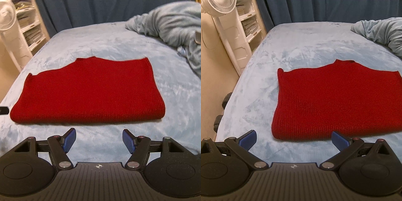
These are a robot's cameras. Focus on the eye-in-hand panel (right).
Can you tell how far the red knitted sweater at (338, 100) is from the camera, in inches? approx. 12.5 inches
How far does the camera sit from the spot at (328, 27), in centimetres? approx. 97.3 centimetres
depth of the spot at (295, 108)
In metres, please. approx. 0.303 metres
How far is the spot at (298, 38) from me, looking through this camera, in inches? approx. 30.8 inches
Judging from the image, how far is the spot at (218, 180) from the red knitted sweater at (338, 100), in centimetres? approx. 32.0 centimetres
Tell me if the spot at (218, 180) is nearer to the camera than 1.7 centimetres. no
